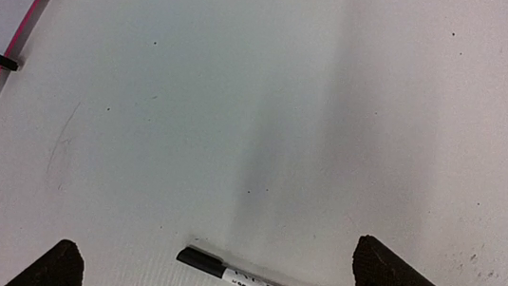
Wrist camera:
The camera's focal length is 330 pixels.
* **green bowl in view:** No
